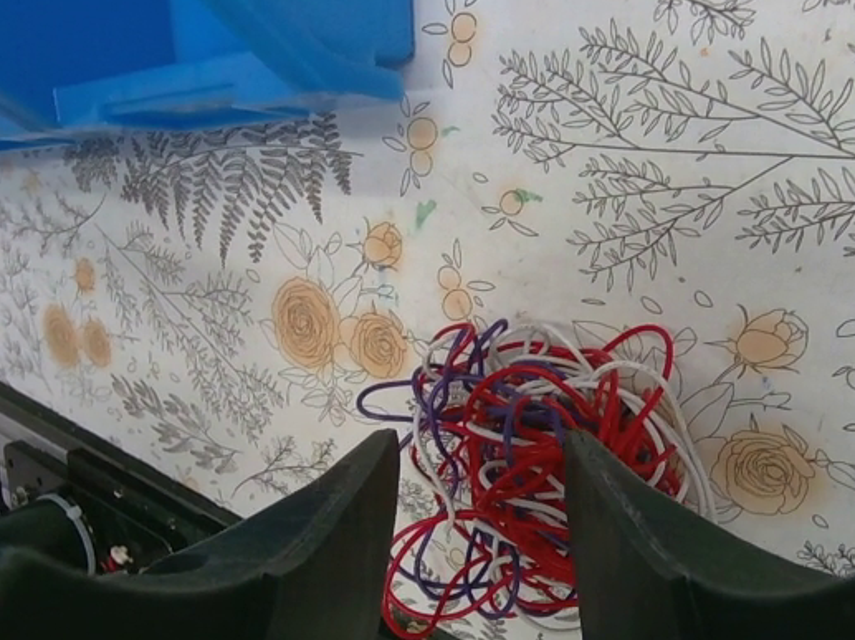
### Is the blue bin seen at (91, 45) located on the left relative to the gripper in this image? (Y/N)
Y

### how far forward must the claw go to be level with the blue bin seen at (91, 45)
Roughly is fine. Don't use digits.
One hundred seventy-two millimetres

